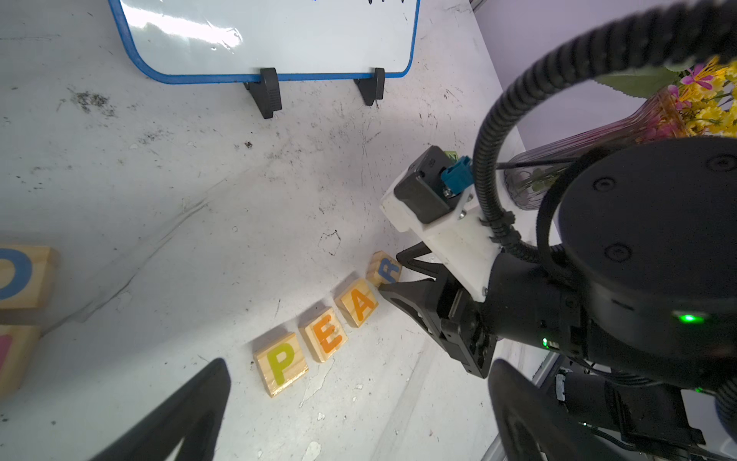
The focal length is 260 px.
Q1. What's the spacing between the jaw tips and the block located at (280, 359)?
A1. 114mm

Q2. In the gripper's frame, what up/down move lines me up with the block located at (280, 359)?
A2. down by 75mm

